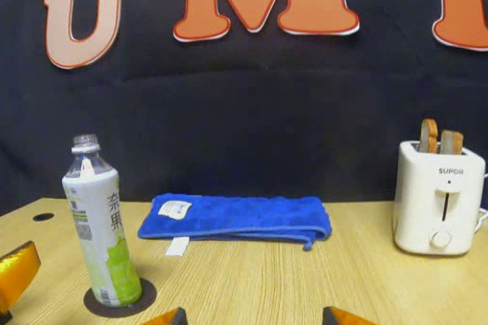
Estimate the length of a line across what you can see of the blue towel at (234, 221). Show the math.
Actual span ≈ 36.0 cm
Edge pixels: (144, 220), (330, 224)
Span in the image = sqrt((330 - 144)^2 + (224 - 220)^2) = 186 px
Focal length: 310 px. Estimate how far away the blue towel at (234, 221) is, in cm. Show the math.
Distance = focal length * actual span / span in the image = 310 * 36.0 / 186 = 60.0 cm
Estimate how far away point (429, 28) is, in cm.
49.6
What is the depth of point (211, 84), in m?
0.620
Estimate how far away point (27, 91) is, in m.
0.694
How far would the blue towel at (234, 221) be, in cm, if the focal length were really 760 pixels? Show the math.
Distance = focal length * actual span / span in the image = 760 * 36.0 / 186 = 147.1 cm
